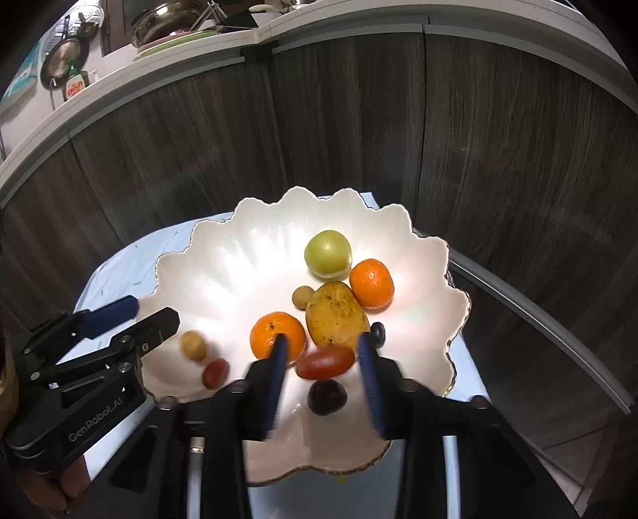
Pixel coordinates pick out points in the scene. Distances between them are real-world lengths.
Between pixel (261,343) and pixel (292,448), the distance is 0.08 metres.
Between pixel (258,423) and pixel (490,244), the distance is 0.35 metres.
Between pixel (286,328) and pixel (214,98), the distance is 0.49 metres.
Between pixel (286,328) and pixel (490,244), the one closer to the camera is pixel (286,328).
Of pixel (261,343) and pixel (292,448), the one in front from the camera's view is pixel (292,448).
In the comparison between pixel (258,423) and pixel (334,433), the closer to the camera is pixel (258,423).
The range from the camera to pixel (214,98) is 0.38 metres.
